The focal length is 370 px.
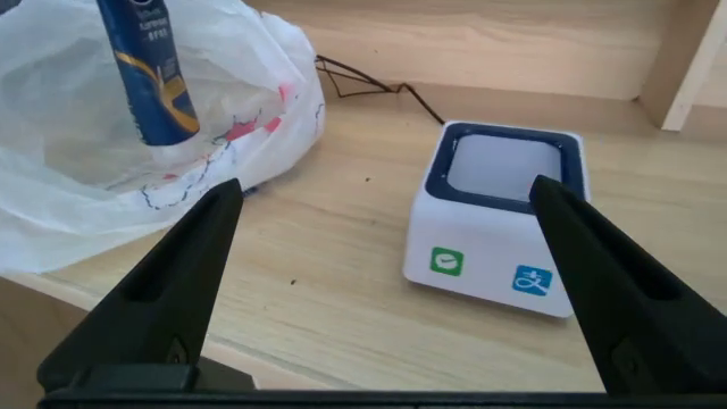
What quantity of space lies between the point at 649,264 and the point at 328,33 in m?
0.62

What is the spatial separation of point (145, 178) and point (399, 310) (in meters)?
0.29

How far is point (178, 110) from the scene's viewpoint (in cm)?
36.3

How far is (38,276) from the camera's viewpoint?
0.25m

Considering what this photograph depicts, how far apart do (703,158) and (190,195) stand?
490 mm

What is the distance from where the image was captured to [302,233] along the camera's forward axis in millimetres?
294

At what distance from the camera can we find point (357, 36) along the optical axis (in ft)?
1.97

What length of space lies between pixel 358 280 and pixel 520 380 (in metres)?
0.11

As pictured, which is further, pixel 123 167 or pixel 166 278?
pixel 123 167

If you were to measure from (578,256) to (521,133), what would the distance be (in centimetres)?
19.1

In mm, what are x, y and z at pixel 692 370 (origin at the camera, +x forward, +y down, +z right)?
(61, 27, 55)

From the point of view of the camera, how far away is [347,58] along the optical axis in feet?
2.06

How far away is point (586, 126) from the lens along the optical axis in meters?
0.45

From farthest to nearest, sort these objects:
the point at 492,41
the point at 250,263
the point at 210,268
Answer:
the point at 492,41 → the point at 250,263 → the point at 210,268

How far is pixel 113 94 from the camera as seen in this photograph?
1.403ft

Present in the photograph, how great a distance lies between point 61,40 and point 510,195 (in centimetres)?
44.1

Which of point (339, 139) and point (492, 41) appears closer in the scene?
point (339, 139)

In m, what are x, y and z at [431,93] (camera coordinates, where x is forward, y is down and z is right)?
(0.561, -0.170, 0.105)

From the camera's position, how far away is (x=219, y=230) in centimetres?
10.2

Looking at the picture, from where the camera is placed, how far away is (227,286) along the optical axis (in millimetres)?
252

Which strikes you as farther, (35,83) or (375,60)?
(375,60)

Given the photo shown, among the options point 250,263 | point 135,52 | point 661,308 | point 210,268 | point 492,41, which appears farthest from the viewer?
point 492,41

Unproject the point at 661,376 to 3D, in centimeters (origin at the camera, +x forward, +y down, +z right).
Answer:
(6.7, 3.1, 5.5)
